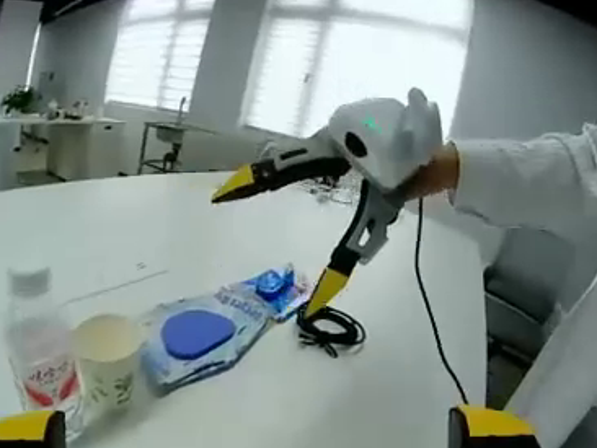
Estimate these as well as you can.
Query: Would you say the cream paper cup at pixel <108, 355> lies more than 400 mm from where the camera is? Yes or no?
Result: No
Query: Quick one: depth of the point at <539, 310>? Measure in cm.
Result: Roughly 159.3 cm.
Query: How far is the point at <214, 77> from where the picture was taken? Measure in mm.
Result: Approximately 3037 mm.
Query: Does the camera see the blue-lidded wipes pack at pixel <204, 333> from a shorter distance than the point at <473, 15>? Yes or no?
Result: Yes
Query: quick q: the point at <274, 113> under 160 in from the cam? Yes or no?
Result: Yes
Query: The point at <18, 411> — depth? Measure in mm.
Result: 212 mm from the camera.
